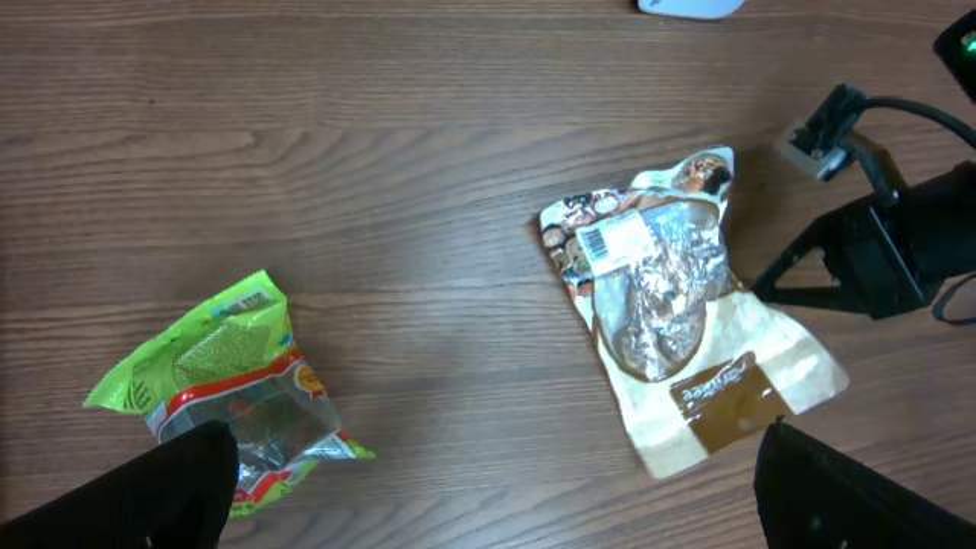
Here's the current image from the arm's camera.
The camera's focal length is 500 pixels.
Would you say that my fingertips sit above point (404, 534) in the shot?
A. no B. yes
B
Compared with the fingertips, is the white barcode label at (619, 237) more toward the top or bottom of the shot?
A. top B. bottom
A
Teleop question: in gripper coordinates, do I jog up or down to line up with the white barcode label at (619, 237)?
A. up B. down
B
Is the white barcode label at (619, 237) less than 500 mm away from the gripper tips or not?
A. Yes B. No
A
